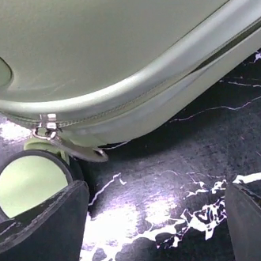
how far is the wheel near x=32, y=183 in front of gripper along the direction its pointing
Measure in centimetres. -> 3cm
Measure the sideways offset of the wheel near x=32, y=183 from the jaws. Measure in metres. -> Left 0.08m
